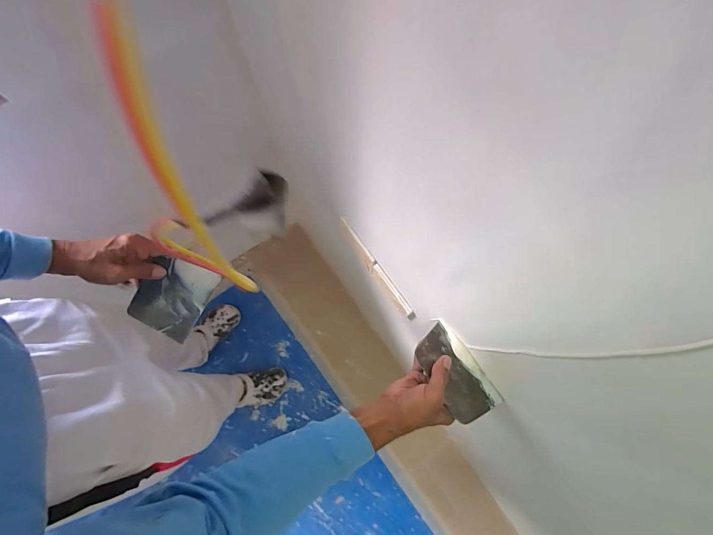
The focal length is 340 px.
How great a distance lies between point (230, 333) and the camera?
132.6 centimetres

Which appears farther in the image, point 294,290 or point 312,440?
point 294,290

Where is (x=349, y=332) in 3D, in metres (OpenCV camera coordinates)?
(-0.027, 0.253, 1.321)

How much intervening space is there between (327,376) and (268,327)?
0.296m

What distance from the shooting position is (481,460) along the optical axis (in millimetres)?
1178

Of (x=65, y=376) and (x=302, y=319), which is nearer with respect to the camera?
(x=65, y=376)

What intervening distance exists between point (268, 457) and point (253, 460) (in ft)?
0.054

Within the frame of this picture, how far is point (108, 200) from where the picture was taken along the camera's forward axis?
603 mm

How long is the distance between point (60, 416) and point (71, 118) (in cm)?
44.0

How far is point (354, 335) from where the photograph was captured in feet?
4.318

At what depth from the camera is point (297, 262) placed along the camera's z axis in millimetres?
1393

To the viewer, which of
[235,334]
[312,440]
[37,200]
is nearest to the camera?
[312,440]

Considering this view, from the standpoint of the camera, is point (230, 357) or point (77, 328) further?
point (230, 357)

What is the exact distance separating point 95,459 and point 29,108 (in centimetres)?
52.2

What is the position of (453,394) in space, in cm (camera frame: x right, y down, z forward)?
(13.2, 17.3, 46.3)

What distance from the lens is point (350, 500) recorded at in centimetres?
117.8

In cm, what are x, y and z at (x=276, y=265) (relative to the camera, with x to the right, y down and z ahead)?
(-33.2, -0.9, 140.8)

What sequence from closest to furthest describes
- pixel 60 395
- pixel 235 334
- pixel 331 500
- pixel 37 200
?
pixel 60 395 → pixel 37 200 → pixel 331 500 → pixel 235 334

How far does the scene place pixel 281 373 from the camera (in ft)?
4.110

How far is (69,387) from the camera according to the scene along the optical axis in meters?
0.510

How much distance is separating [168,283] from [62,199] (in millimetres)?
255

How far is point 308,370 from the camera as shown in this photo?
51.29 inches

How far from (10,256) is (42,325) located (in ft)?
0.571
